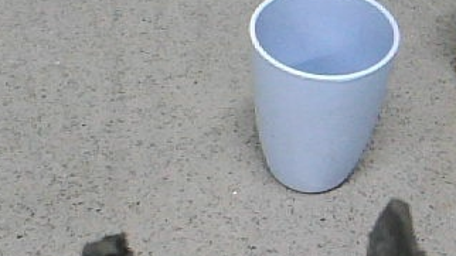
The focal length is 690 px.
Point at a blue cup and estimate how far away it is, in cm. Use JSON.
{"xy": [325, 40], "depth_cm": 41.0}
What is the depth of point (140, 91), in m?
0.482
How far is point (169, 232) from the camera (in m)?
0.398
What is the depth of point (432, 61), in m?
0.512
